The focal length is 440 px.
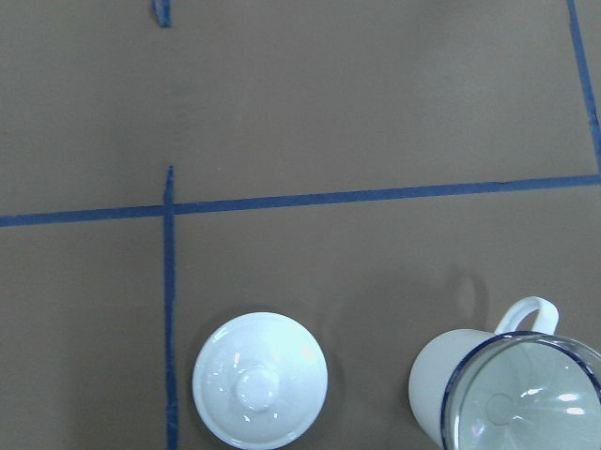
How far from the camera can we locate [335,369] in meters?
0.370

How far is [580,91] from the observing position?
415 millimetres

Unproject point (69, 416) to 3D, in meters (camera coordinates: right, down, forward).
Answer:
(-0.190, 0.156, 0.356)

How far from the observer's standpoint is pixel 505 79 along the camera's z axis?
0.414 meters

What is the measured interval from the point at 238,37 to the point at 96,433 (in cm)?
36.9

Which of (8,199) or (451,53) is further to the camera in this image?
(451,53)

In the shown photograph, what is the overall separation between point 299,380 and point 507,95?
32.2cm

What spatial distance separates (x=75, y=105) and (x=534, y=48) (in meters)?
0.436

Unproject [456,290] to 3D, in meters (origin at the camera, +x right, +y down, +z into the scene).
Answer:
(0.137, 0.056, 0.383)

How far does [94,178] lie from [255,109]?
156mm

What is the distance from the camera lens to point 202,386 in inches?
13.47

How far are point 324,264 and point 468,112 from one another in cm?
19.7

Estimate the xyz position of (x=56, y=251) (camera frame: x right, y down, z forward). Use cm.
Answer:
(-20.9, 2.1, 37.4)

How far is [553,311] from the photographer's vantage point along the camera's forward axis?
31.7cm

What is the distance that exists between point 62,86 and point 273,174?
209 mm

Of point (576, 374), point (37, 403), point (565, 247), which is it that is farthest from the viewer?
point (565, 247)

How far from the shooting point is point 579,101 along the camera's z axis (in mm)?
414

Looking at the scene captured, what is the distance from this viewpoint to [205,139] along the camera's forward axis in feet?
1.290

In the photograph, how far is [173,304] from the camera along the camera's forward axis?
1.221 feet

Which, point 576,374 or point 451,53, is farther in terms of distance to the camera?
point 451,53

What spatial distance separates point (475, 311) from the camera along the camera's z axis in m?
0.381

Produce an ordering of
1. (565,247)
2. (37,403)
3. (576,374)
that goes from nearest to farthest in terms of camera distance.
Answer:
(576,374) → (37,403) → (565,247)

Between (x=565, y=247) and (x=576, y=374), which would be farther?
(x=565, y=247)
